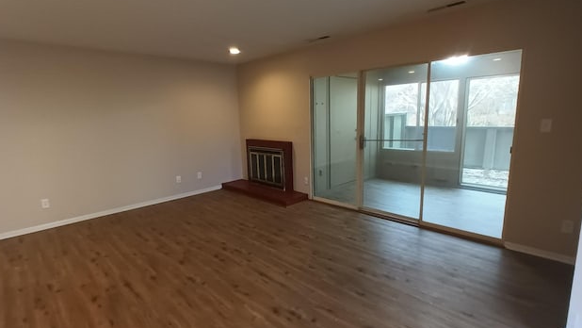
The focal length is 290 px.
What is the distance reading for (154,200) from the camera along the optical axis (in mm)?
5049

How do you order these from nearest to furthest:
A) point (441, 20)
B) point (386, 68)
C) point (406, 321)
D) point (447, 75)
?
point (406, 321), point (441, 20), point (386, 68), point (447, 75)

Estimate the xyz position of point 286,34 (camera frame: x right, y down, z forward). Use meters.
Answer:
(-0.05, -1.66, 3.73)

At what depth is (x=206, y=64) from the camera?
5.44 meters

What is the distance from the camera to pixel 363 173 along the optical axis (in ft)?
14.6

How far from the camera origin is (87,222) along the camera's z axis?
422cm

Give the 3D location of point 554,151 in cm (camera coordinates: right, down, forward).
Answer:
(249, -12, 273)

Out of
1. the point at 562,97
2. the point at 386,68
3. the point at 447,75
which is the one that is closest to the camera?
the point at 562,97

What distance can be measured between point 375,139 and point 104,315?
12.7 feet

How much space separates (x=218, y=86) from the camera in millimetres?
5662

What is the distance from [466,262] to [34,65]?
5.53 m

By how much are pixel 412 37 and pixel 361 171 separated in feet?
6.21

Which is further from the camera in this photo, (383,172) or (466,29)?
(383,172)

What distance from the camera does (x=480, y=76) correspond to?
15.8 ft

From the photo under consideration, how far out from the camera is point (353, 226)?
379 centimetres

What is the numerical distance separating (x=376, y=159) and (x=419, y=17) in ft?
7.15

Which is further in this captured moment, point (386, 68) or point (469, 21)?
point (386, 68)

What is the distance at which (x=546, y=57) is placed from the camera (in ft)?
8.77

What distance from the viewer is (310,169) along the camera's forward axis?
4.94m

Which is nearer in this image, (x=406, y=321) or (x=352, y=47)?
(x=406, y=321)

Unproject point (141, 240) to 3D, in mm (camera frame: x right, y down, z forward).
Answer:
(-1793, 922, 3531)

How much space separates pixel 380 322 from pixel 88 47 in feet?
15.9

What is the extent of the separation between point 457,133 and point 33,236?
6.58 meters
